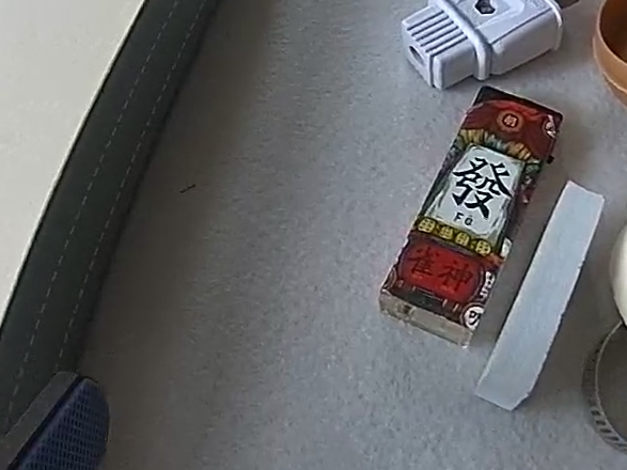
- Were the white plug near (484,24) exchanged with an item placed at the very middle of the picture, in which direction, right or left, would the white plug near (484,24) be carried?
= left
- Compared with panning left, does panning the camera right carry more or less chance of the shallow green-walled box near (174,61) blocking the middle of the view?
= less
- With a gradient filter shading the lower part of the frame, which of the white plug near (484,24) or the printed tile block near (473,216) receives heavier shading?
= the printed tile block
